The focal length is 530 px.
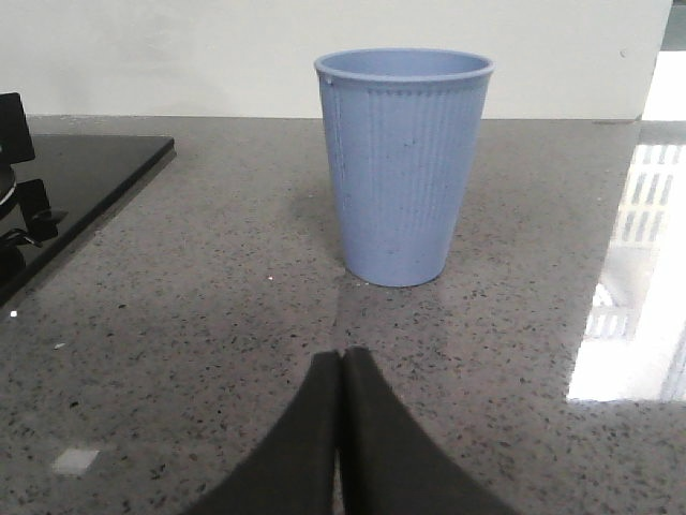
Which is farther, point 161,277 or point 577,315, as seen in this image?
point 161,277

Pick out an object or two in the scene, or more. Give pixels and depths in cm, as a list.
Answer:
- pale blue ribbed cup (404, 161): 23.0 cm

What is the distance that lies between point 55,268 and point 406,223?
7.48 inches

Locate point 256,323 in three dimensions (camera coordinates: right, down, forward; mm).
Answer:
(-38, 36, 244)

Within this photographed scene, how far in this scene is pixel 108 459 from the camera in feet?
0.589

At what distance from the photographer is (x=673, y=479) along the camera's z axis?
0.569ft

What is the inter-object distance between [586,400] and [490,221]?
15.8cm

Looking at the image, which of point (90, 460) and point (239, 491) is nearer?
point (239, 491)

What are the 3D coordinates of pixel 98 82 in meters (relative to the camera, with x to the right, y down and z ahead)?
(-0.252, -0.170, 0.555)

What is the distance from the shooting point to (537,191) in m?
0.391

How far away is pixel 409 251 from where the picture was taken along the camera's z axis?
0.848ft

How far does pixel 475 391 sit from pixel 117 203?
0.896 ft

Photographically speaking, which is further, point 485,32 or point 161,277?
point 485,32

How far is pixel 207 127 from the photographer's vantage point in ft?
1.728

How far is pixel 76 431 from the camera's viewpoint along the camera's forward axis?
0.621 ft

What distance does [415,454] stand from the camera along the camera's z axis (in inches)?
2.76

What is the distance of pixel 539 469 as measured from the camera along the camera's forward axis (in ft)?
0.579

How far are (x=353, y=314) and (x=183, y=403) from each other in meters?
0.086
